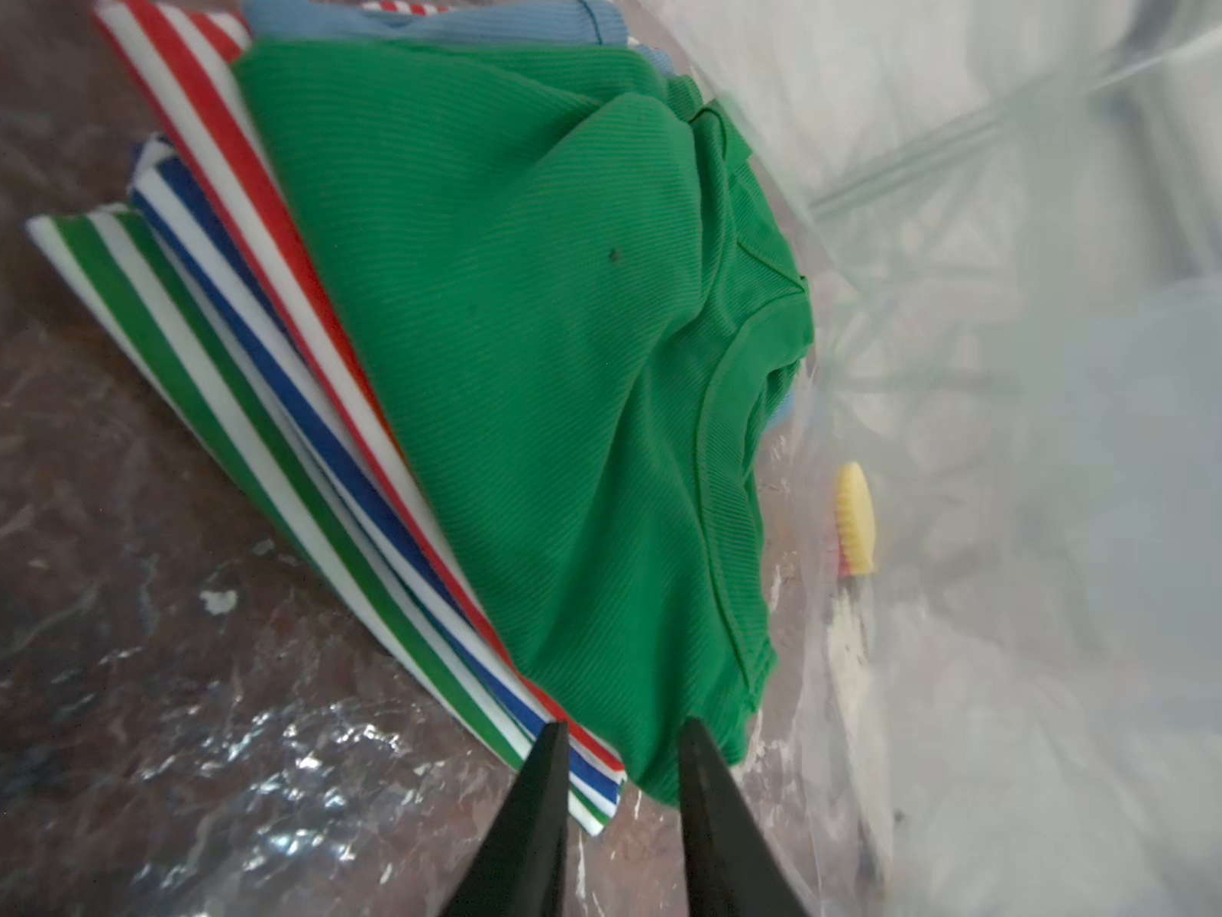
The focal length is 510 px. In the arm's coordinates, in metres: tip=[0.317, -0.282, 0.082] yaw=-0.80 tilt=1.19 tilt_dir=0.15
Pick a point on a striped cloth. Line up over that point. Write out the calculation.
Striped cloth: pixel (179, 49)
Going straight down, the gripper lands at: (395, 728)
Offset right in the image: about -0.084 m
Offset up in the image: about 0.103 m
Image right, in the arm's axes = (cos(yaw), sin(yaw)) = (cos(-0.80), sin(-0.80)) = (0.697, -0.717)
Image up, in the arm's axes = (-sin(yaw), cos(yaw)) = (0.717, 0.697)
Move = offset right * image right + offset up * image up = -0.084 * (0.697, -0.717) + 0.103 * (0.717, 0.697) = (0.015, 0.132) m
New position = tip + move = (0.317, -0.282) + (0.015, 0.132) = (0.332, -0.150) m
Distance to move = sqrt(0.015^2 + 0.132^2) = 0.133 m
Lined up before the move (within 0.02 m)? 0.133 >= 0.02, so no
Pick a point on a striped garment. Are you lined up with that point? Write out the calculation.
Striped garment: pixel (169, 199)
Going straight down, the gripper lands at: (395, 728)
Offset right in the image: about -0.076 m
Offset up in the image: about 0.088 m
Image right, in the arm's axes = (cos(yaw), sin(yaw)) = (cos(-0.80), sin(-0.80)) = (0.697, -0.717)
Image up, in the arm's axes = (-sin(yaw), cos(yaw)) = (0.717, 0.697)
Move = offset right * image right + offset up * image up = -0.076 * (0.697, -0.717) + 0.088 * (0.717, 0.697) = (0.010, 0.116) m
New position = tip + move = (0.317, -0.282) + (0.010, 0.116) = (0.327, -0.166) m
Distance to move = sqrt(0.010^2 + 0.116^2) = 0.116 m
Lined up (within 0.02 m)? 0.116 >= 0.02, so no
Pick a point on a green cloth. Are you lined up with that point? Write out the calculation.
Green cloth: pixel (560, 278)
Going straight down, the gripper lands at: (395, 728)
Offset right in the image: about -0.010 m (as if seen from straight overhead; perspective puts the point's pixel right of the landing spot)
Offset up in the image: about 0.099 m
Image right, in the arm's axes = (cos(yaw), sin(yaw)) = (cos(-0.80), sin(-0.80)) = (0.697, -0.717)
Image up, in the arm's axes = (-sin(yaw), cos(yaw)) = (0.717, 0.697)
Move = offset right * image right + offset up * image up = -0.010 * (0.697, -0.717) + 0.099 * (0.717, 0.697) = (0.064, 0.076) m
New position = tip + move = (0.317, -0.282) + (0.064, 0.076) = (0.381, -0.206) m
Distance to move = sqrt(0.064^2 + 0.076^2) = 0.099 m
Lined up (within 0.02 m)? 0.099 >= 0.02, so no
